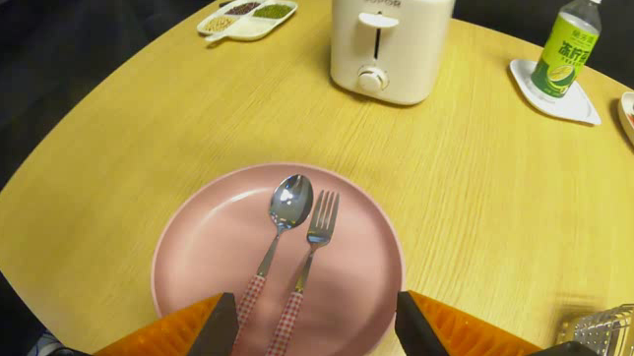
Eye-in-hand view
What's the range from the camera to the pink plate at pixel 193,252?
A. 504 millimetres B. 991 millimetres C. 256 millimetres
C
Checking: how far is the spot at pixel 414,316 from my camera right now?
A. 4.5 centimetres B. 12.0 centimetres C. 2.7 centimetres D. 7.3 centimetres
B
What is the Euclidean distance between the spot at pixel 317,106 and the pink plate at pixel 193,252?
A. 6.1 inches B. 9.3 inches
B
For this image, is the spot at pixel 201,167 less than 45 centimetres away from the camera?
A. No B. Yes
B
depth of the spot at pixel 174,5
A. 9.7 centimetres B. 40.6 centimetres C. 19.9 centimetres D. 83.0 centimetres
D
